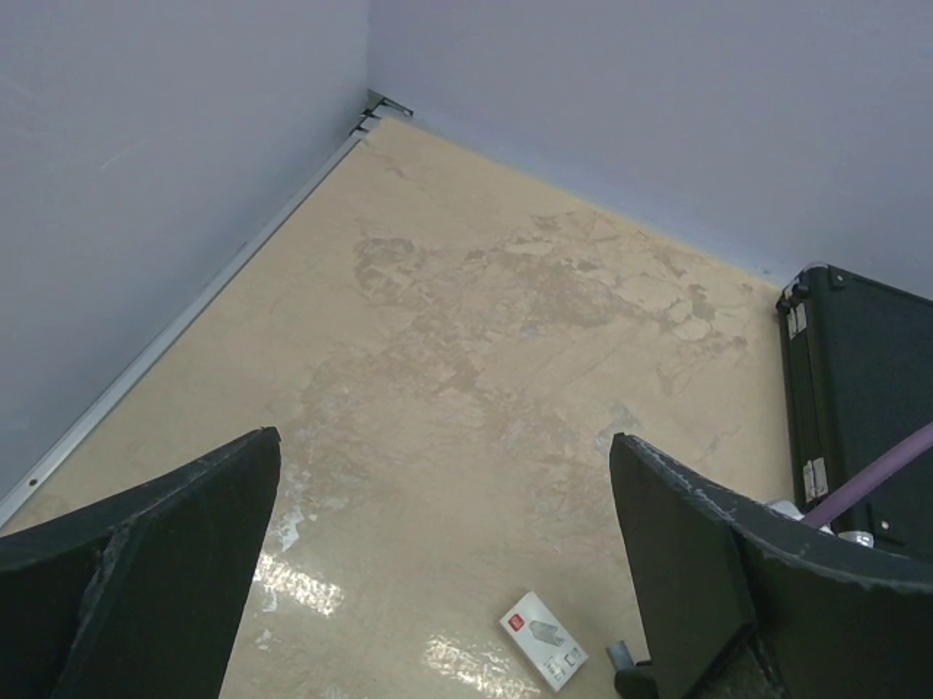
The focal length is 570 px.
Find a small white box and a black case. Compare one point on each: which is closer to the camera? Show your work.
Small white box: at (529, 622), depth ≈ 36.2 cm
Black case: at (856, 335), depth ≈ 50.8 cm
Depths: 36.2 < 50.8
Closer to the camera: small white box
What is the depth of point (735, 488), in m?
0.467
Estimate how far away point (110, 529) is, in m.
0.081
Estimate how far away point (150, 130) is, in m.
0.377
